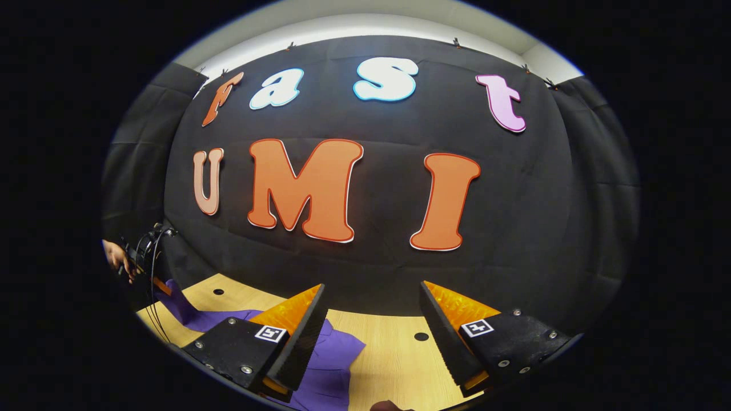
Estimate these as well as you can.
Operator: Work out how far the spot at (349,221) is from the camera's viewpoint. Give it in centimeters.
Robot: The depth is 54.0 cm.
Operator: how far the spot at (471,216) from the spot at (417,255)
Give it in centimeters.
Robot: They're about 22.2 cm apart.
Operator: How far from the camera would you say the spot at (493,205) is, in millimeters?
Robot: 500 mm, roughly.
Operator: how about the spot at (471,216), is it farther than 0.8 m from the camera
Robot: No.
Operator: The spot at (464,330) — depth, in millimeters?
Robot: Around 62 mm.
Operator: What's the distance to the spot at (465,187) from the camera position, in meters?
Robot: Roughly 0.495 m from the viewpoint.
